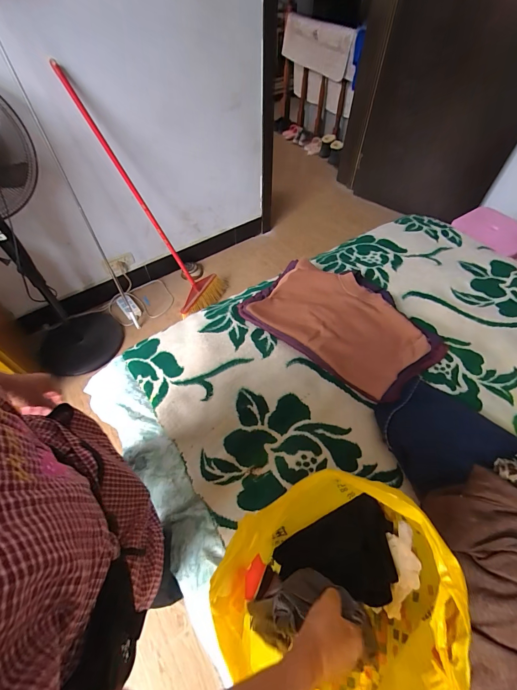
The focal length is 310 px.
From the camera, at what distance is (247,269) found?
1969 mm

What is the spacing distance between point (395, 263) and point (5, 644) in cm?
126.0

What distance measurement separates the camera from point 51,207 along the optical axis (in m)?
1.283

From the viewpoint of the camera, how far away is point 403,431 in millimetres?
716

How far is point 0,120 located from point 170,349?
928mm

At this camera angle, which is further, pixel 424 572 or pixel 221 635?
pixel 424 572

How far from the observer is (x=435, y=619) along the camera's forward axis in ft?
1.071

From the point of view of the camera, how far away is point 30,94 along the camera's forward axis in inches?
43.03

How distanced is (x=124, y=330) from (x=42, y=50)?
1.101 meters

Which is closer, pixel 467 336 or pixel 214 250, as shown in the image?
pixel 467 336

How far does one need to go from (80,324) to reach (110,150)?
2.736ft

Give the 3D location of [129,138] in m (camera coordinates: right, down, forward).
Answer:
(-0.561, -0.899, 1.361)

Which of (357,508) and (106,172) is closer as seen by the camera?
(357,508)

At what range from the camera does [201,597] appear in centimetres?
62.8

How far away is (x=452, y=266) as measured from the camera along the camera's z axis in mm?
1142

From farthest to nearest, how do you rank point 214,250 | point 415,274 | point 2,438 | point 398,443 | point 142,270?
point 214,250
point 142,270
point 415,274
point 398,443
point 2,438

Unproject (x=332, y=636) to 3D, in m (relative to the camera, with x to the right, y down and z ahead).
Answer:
(0.087, 0.343, 0.369)

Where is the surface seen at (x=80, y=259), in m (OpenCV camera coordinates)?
(-0.858, -0.412, 1.505)

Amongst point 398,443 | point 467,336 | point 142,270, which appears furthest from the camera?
point 142,270

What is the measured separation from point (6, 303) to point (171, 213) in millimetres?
917

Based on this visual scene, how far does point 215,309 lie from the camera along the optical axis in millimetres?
1065

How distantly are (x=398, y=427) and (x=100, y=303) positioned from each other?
1.564 metres

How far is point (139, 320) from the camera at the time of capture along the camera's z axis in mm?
1704
